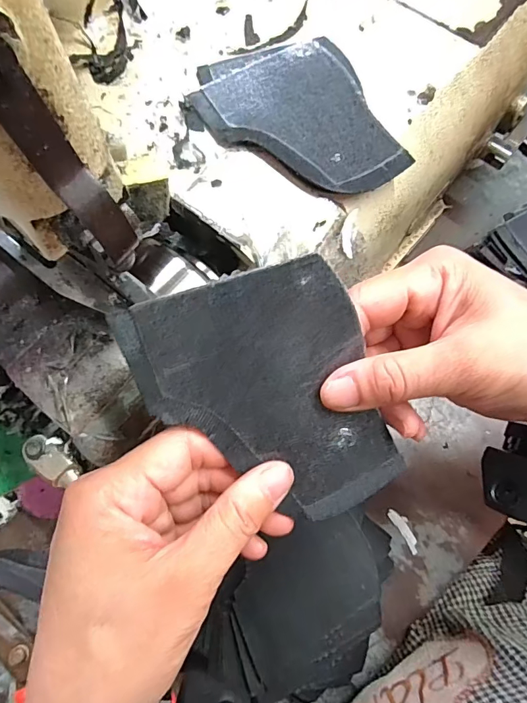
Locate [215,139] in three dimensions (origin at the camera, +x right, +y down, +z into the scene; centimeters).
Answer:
(-2.8, -12.6, 25.0)

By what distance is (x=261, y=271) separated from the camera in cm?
16.1

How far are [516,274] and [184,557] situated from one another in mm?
312

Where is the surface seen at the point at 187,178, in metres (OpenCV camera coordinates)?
(-0.043, -0.099, 0.241)

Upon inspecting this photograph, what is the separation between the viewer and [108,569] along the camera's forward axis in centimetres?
14.0

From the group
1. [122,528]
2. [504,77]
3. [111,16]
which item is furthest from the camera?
[504,77]

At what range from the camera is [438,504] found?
1.071 feet

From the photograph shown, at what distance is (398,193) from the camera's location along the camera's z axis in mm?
273

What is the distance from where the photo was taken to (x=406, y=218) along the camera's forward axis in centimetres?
30.1

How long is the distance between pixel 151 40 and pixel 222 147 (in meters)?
0.100

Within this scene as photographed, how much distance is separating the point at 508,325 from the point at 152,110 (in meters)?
0.233

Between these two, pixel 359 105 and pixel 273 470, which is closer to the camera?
pixel 273 470

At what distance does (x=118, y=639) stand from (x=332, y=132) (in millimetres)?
262

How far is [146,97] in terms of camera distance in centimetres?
26.1

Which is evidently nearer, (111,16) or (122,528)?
(122,528)

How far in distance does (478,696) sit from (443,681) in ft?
0.101

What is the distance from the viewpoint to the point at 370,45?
0.277 meters

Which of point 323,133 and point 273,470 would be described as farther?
point 323,133

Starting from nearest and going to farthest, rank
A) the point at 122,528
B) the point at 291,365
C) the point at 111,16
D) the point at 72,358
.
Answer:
the point at 122,528
the point at 291,365
the point at 72,358
the point at 111,16

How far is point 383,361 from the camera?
0.165 metres

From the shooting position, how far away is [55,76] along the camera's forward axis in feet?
0.377

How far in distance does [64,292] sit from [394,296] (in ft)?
0.513

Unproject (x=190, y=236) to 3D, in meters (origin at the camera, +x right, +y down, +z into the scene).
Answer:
(-0.046, -0.072, 0.265)
